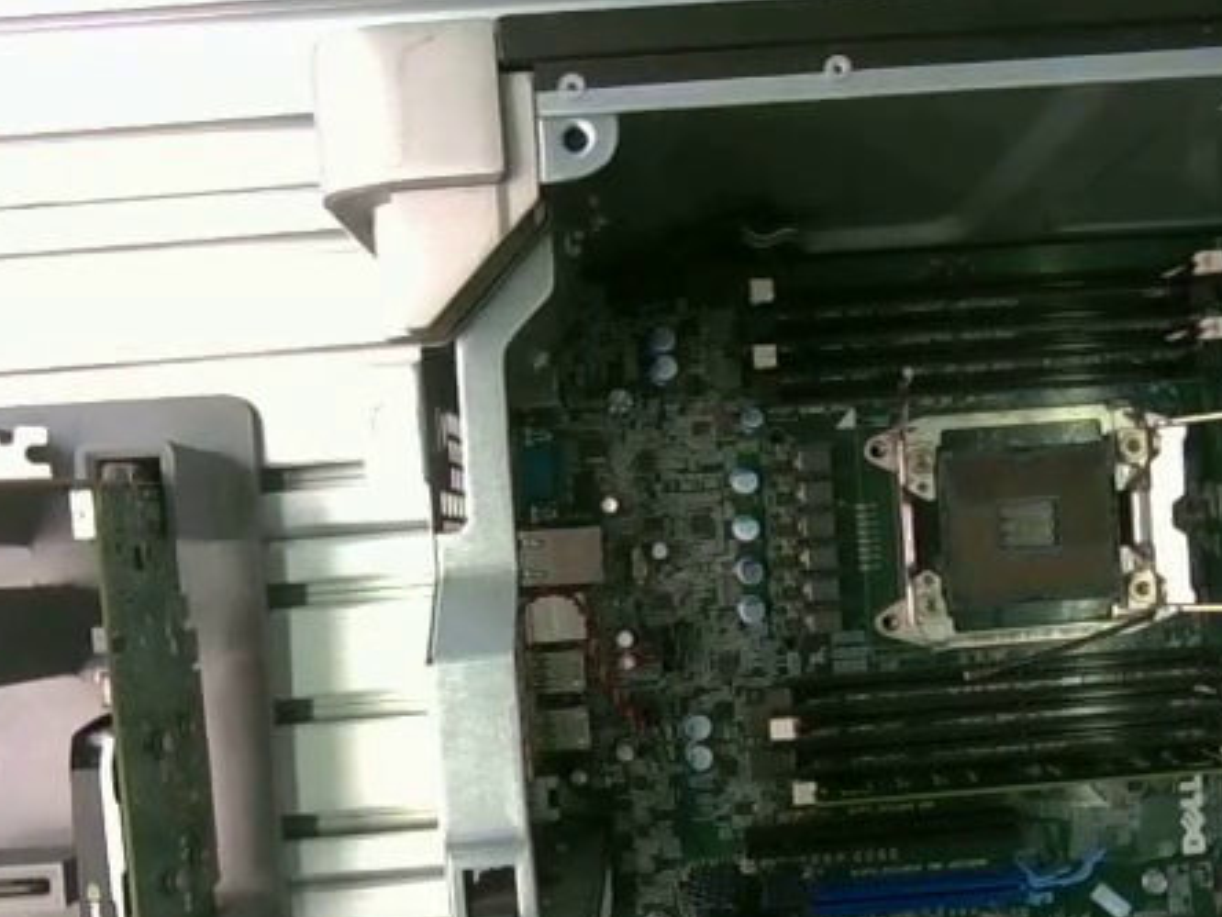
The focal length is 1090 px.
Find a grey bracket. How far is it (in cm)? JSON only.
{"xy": [427, 133], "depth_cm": 19.9}
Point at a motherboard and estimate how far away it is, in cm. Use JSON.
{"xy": [992, 596], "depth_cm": 35.0}
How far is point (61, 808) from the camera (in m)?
0.363
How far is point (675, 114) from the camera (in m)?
0.204
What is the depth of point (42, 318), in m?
0.368
